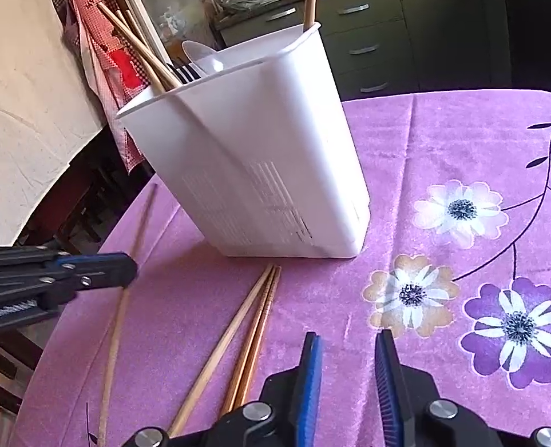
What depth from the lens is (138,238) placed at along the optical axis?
420 millimetres

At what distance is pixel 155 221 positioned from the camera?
1.418 feet

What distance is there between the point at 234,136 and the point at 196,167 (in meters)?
0.05

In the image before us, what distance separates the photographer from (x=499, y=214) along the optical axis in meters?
0.23

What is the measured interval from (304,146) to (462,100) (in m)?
0.28

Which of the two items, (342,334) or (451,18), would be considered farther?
(451,18)

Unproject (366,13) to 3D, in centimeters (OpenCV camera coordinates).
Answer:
(37.9, -101.9, 143.2)

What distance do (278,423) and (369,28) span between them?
5.833 ft

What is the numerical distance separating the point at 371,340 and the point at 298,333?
5.1cm

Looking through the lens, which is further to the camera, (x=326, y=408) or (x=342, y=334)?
(x=342, y=334)

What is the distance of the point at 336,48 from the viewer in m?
1.59

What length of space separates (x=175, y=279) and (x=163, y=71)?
189 millimetres

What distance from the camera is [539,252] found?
0.19 m

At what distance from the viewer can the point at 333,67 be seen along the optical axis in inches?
65.71

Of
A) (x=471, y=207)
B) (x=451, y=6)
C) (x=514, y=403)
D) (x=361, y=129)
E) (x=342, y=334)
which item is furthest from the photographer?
(x=451, y=6)

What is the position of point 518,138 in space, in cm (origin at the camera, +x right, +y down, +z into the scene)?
(22.7, -9.0, 27.4)

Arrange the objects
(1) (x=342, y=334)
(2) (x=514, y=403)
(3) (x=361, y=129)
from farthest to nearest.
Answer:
(3) (x=361, y=129) → (1) (x=342, y=334) → (2) (x=514, y=403)

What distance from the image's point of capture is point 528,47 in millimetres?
974

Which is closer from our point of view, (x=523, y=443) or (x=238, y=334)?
(x=523, y=443)

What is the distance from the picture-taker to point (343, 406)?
17.9 centimetres

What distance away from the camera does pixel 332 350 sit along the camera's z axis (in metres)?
0.21

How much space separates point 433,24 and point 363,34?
35.2 centimetres

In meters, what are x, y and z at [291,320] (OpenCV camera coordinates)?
(0.010, 0.068, 0.239)
